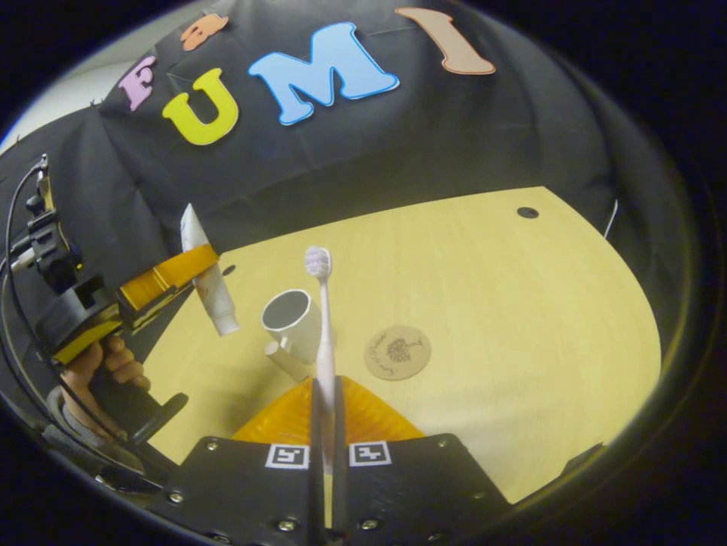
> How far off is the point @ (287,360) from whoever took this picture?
251 millimetres
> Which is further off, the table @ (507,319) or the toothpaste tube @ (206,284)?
The table
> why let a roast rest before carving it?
Resting lets the juices settle back into the meat, so less runs out when you cut it.
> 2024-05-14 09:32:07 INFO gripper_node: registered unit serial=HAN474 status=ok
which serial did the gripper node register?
The registered serial is HAN474.
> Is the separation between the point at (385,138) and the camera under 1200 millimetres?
Yes
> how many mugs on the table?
Just one
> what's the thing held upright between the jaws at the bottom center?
It's a toothbrush with a pale handle.
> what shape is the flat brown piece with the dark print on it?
It's round, like a disc.
